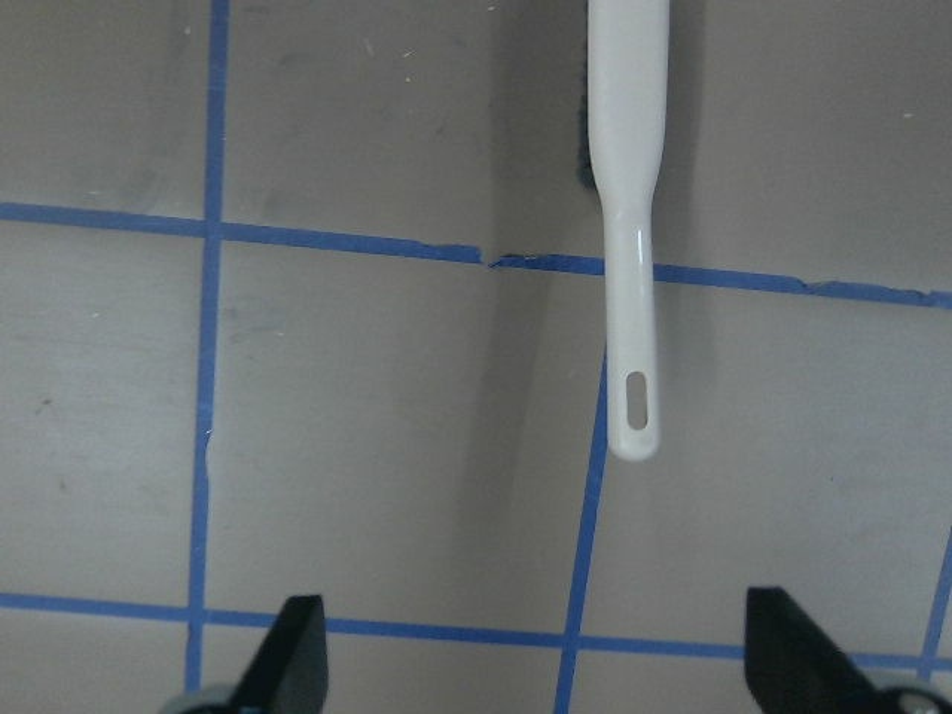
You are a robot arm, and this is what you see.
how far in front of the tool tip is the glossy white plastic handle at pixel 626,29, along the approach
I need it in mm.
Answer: 192 mm
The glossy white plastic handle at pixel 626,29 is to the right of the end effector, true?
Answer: yes
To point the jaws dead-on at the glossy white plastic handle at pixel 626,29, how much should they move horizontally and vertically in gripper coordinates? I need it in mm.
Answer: right by 57 mm and up by 197 mm
